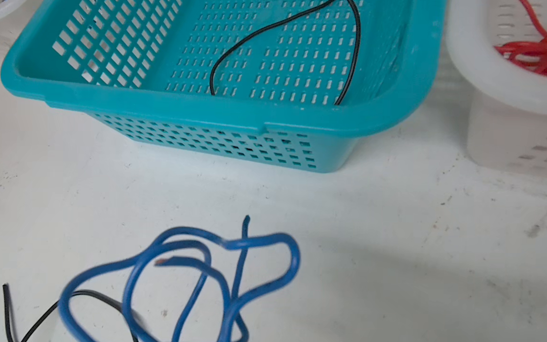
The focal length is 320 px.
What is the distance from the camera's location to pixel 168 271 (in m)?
0.226

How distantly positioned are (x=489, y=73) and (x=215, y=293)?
0.596 ft

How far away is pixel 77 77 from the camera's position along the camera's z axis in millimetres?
242

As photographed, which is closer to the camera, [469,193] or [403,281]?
[403,281]

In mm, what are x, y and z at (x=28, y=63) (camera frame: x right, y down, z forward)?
(-174, -72, 208)

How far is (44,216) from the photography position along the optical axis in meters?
0.265

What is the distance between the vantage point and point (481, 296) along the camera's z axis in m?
0.197

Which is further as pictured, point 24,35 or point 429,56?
point 24,35

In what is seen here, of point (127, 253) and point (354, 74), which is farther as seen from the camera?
point (354, 74)

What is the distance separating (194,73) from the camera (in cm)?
31.4

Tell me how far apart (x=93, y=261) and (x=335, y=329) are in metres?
0.190

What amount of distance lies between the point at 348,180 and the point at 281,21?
6.67 inches

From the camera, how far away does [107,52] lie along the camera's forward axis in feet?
0.871

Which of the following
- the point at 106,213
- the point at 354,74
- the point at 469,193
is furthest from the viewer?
the point at 354,74

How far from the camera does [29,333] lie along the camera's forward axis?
211 millimetres

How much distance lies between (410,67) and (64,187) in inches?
11.41

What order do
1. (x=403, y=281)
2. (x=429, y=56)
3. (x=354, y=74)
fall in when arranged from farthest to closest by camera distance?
(x=354, y=74) → (x=403, y=281) → (x=429, y=56)

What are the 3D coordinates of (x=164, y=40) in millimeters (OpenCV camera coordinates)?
(-114, -125, 326)

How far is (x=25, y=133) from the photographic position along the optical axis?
1.053 feet

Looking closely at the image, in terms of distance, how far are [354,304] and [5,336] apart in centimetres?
26.6

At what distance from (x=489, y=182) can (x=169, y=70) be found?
27.8 cm

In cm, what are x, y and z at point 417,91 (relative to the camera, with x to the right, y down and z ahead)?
(5.5, -2.8, 14.0)

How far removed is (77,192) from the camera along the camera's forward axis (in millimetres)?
272
